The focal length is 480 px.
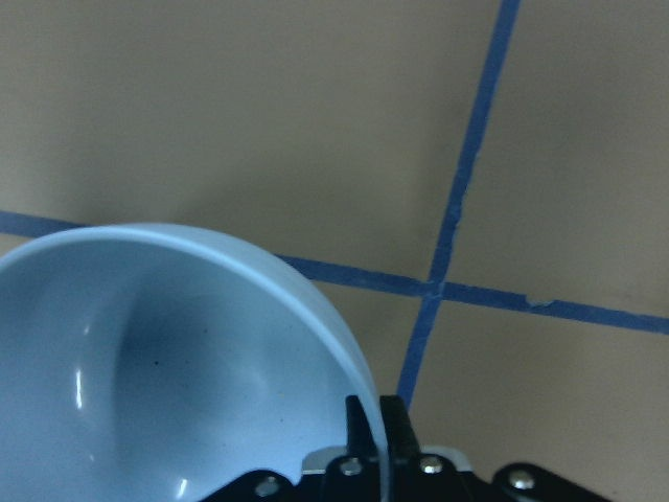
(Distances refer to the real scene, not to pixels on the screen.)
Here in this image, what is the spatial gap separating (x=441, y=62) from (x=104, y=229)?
171 mm

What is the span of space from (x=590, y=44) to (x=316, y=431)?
0.228 m

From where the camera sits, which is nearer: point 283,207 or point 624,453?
point 283,207

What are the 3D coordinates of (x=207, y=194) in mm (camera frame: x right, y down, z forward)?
(-61, -26, 224)

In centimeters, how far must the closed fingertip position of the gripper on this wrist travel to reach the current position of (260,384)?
6.2

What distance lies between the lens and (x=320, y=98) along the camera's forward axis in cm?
22.5

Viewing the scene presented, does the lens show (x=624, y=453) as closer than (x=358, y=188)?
No

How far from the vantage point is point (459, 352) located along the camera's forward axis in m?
0.260

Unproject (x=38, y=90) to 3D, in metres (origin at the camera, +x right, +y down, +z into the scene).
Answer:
(-0.129, -0.068, 0.206)

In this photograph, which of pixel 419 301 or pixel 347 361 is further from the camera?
pixel 419 301

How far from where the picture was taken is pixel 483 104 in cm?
23.8

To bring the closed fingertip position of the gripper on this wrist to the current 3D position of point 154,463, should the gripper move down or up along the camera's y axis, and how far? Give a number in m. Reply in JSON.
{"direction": "down", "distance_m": 0.028}

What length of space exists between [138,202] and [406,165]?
127mm

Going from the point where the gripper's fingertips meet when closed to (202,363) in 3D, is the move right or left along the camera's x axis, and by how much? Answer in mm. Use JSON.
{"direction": "left", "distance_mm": 69}

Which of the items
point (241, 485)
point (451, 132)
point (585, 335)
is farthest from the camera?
point (585, 335)

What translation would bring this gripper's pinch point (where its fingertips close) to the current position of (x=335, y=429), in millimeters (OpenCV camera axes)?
(-13, 11, 27)

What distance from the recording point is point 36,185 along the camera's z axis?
0.695 ft

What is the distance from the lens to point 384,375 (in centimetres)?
25.5

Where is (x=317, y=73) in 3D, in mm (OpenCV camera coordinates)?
(-10, -81, 223)

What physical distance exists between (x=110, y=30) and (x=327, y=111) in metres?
0.099

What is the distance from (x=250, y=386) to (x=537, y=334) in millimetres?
160

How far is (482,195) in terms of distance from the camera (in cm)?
24.6

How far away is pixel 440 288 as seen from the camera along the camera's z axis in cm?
25.1

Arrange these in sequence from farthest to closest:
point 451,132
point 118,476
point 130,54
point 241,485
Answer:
point 451,132, point 130,54, point 118,476, point 241,485

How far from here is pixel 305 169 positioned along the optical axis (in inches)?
9.04

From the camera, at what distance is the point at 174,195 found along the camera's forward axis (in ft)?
0.728

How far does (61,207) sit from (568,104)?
249 mm
